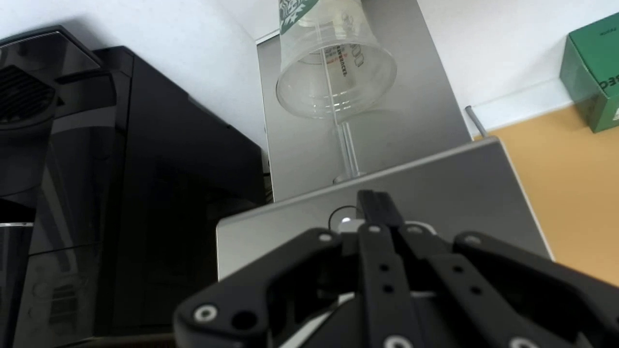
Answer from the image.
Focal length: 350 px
Query: Find out if the spot at x=429, y=232 is farther than 6 cm from the camera
1) Yes
2) No
Result: 1)
Query: What is the Euclidean distance between the spot at x=429, y=232 and the button at pixel x=343, y=215?
1) 4.6 cm
2) 7.8 cm
Result: 2)
Query: hey which is further back, the spot at x=1, y=182 or the button at pixel x=343, y=215
1) the button at pixel x=343, y=215
2) the spot at x=1, y=182
Result: 2)
Query: What's the 3D distance the spot at x=506, y=195 to the spot at x=575, y=112?
1) 28.2 cm
2) 53.6 cm
3) 14.8 cm
4) 7.8 cm
Result: 2)
Query: Kindly provide the distance between the spot at x=473, y=294 and the spot at x=233, y=32.
1) 8.4 cm
2) 18.4 cm
3) 40.3 cm
4) 3.8 cm
Result: 3)
Query: Which is farther away in this picture, the spot at x=473, y=294 or the spot at x=506, y=195?
1) the spot at x=473, y=294
2) the spot at x=506, y=195
Result: 2)
Query: how far is the spot at x=1, y=182 from the spot at x=597, y=94 in real life
1) 44.0 cm
2) 14.8 cm
3) 25.5 cm
4) 75.8 cm
Result: 4)
Query: Tell me the distance from the camera to the spot at x=233, y=32.
1) 86.5 cm
2) 41.4 cm
Result: 2)
